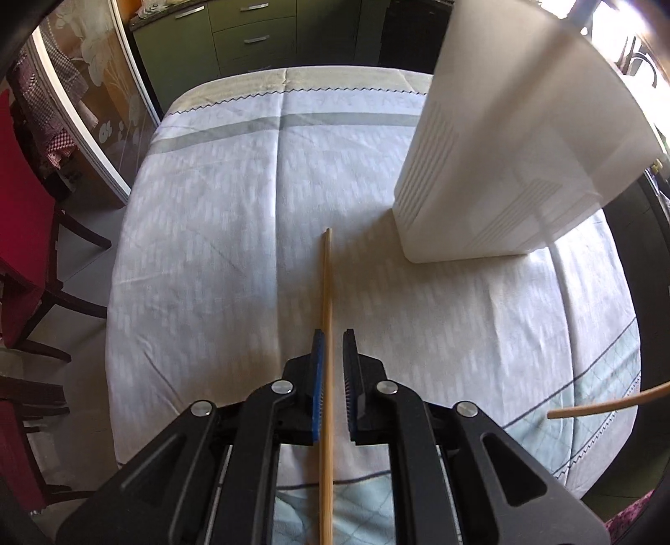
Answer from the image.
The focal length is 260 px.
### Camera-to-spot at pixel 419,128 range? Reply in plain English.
The depth is 107mm.

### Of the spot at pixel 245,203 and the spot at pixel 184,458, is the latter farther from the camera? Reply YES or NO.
NO

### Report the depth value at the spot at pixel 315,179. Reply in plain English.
Approximately 184mm.

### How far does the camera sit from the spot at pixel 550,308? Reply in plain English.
Approximately 159mm.

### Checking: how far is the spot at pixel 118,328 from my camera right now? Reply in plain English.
Maybe 135mm.

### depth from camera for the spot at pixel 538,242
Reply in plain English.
Depth: 146mm.

